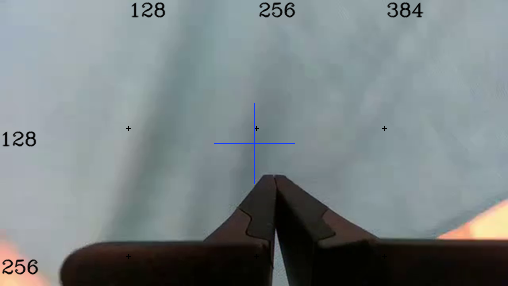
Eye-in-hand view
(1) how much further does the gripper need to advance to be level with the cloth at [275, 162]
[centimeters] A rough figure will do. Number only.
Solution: 2
